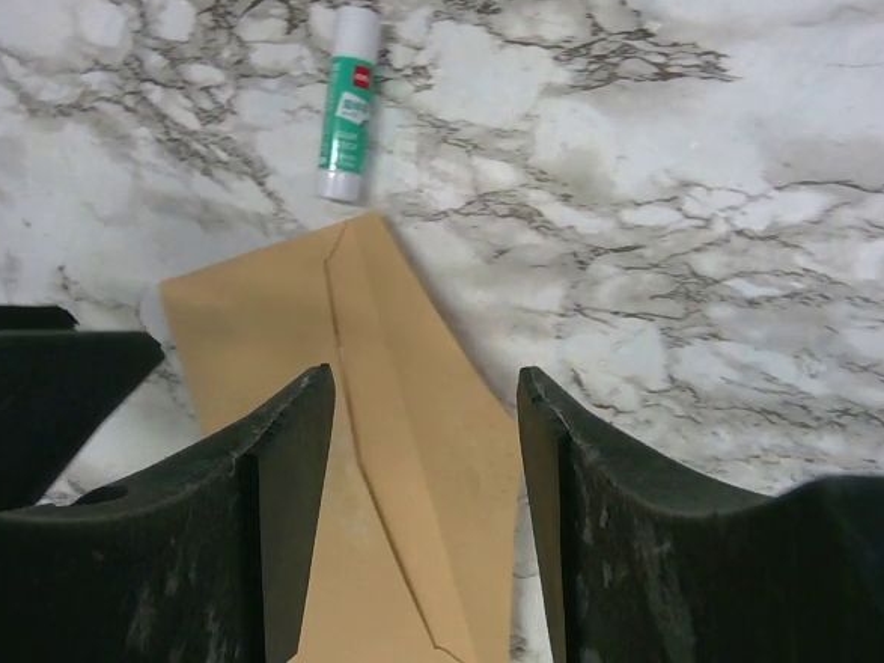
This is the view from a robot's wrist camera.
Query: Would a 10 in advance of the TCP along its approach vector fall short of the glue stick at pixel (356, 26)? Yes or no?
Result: no
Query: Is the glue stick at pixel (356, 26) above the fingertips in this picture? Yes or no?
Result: Yes.
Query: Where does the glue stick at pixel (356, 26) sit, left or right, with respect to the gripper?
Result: It's left for the glue stick at pixel (356, 26).
